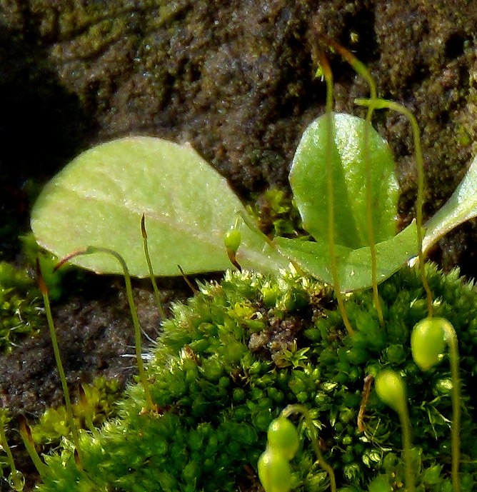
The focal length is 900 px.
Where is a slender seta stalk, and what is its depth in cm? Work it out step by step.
Location: (365, 145)
Edge pixels: (348, 51), (383, 325)
Apparent span = sqrt((383 - 348)**2 + (325 - 51)**2) = 276 px
Real span ~ 1.0 cm
Depth = focal length * real span / apparent span = 900 * 1.0 / 276 = 3.3 cm
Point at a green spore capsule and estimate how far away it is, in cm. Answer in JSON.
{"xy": [428, 342], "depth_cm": 3.1}
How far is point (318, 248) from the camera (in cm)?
3.8
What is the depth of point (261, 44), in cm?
4.7
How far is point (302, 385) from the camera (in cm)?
3.6
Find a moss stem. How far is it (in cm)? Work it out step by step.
Location: (331, 191)
Edge pixels: (320, 53), (350, 334)
Apparent span = sqrt((350 - 320)**2 + (334 - 53)**2) = 283 px
Real span ~ 1.1 cm
Depth = focal length * real span / apparent span = 900 * 1.1 / 283 = 3.5 cm
